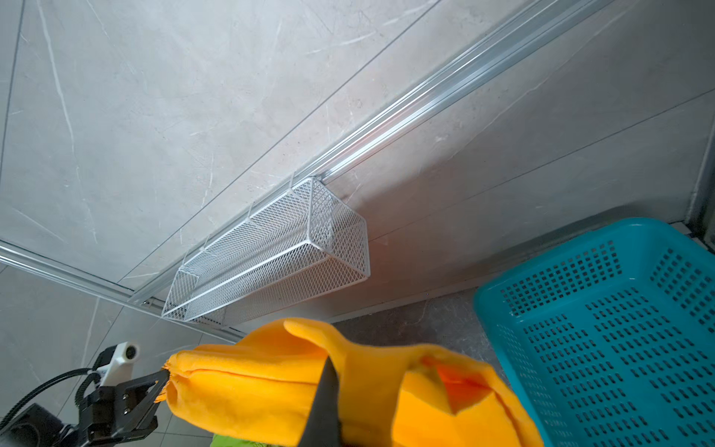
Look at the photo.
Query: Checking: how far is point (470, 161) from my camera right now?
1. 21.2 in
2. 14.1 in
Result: 2
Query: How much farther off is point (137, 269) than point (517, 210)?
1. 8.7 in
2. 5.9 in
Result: 1
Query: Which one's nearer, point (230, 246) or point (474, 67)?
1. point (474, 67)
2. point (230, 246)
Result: 1
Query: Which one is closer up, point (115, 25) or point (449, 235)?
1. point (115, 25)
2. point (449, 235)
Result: 1
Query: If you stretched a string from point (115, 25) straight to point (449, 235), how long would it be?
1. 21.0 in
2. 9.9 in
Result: 1
